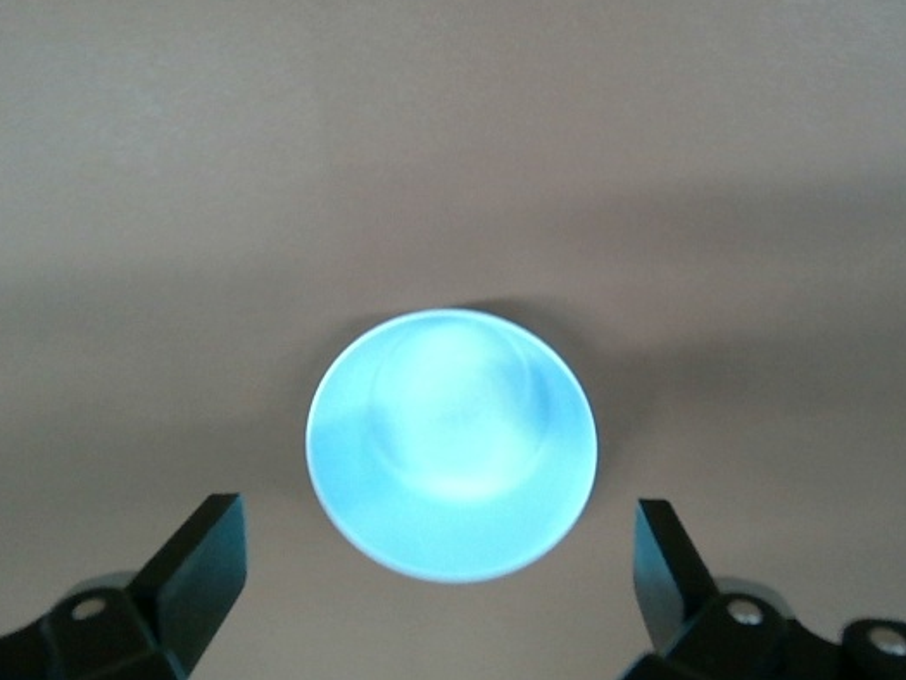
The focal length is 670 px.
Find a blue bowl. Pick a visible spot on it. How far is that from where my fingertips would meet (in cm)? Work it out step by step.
Where the fingertips would meet: pixel (445, 513), depth ≈ 16.4 cm
Blue bowl: pixel (453, 435), depth ≈ 31.7 cm
Ahead = object depth - fingertip depth = 31.7 - 16.4 = 15.3 cm
Right of the fingertips ≈ -0.6 cm
Down from the fingertips ≈ 1.9 cm
Total distance = sqrt(ahead^2 + right^2 + down^2) = sqrt(15.3^2 + (-0.6)^2 + 1.9^2) = 15.4 cm
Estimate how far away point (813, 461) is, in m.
0.32
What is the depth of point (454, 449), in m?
0.32
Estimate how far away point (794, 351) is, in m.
0.31
